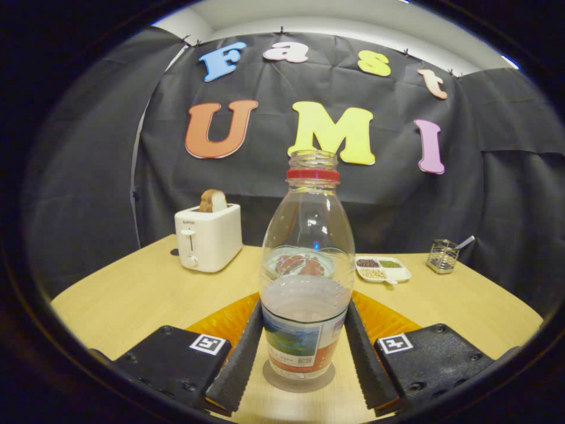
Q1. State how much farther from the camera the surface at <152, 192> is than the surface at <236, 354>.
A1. 72.2 centimetres

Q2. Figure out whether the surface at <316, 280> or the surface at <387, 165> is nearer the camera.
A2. The surface at <316, 280>

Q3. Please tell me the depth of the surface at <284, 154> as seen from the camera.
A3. 72.7 centimetres

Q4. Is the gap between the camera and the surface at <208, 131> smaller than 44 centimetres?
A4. No

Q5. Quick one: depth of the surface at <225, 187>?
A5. 76.0 centimetres

